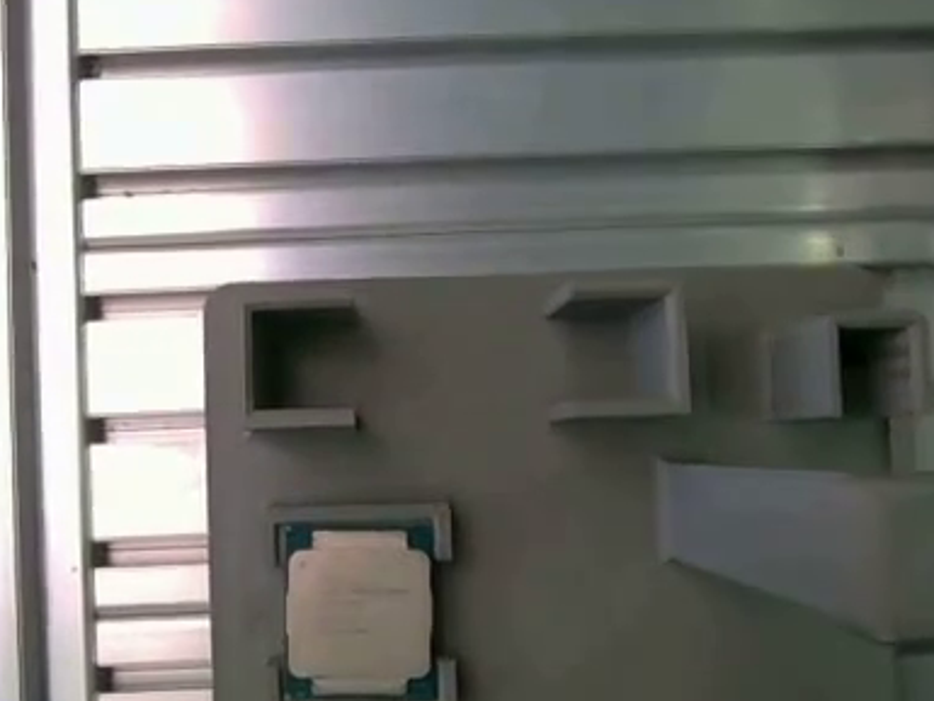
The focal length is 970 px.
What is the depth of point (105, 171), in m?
0.315
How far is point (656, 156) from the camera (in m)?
0.316
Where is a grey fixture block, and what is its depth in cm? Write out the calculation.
Location: (908, 556)
Opposite edges: (837, 622), (843, 474)
Span in pixels = sqrt((843 - 837)**2 + (622 - 474)**2) = 148 px
Actual span ~ 2.7 cm
Distance from the camera = focal length * actual span / span in pixels = 970 * 2.7 / 148 = 17.7 cm
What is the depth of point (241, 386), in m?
0.265
